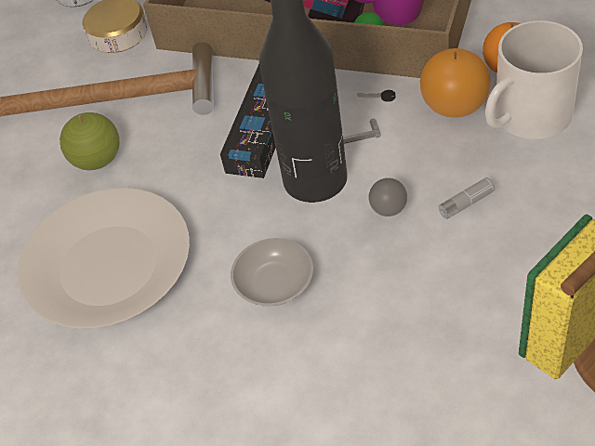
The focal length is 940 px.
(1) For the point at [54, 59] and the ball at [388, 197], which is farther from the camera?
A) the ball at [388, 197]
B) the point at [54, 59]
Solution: B
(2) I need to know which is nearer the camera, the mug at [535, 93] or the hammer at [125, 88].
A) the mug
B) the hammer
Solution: A
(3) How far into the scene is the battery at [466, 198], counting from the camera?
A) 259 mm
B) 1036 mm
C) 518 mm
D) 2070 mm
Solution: B
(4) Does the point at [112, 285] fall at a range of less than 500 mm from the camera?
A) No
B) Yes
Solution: A
